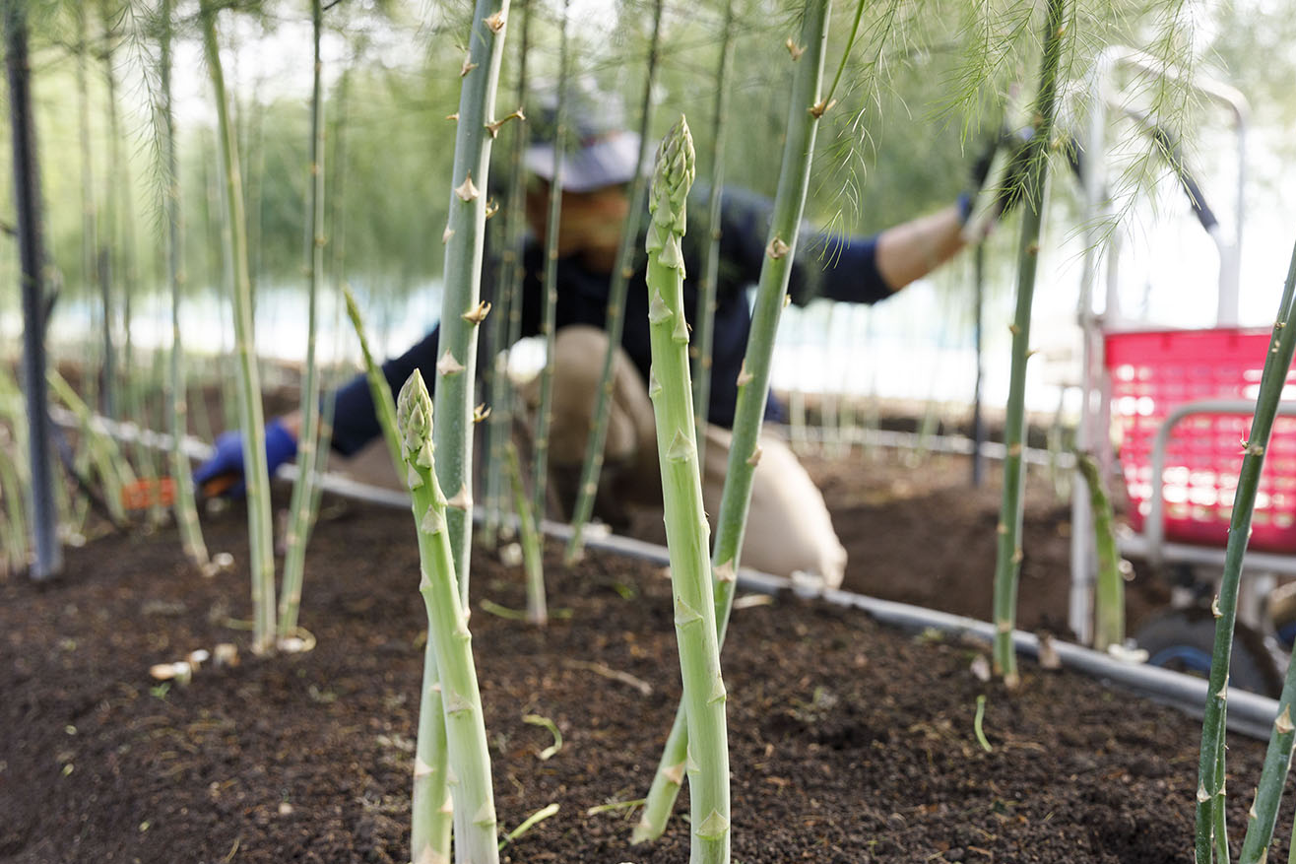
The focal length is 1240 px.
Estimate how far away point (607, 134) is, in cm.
166.7
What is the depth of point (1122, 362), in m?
1.41
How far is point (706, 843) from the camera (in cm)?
78.9
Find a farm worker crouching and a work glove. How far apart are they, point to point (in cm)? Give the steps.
Farm worker crouching: pixel (585, 339), depth ≈ 180.3 cm
Work glove: pixel (235, 461), depth ≈ 170.1 cm
Offset in the image plane ≈ 50.0 cm
Depth offset = 180.3 - 170.1 = 10.2 cm
Total distance = √(offset in the image plane² + depth offset²) = √(50.0² + 10.2²) = 51.0 cm
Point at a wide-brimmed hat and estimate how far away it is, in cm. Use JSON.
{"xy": [584, 139], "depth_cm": 164.6}
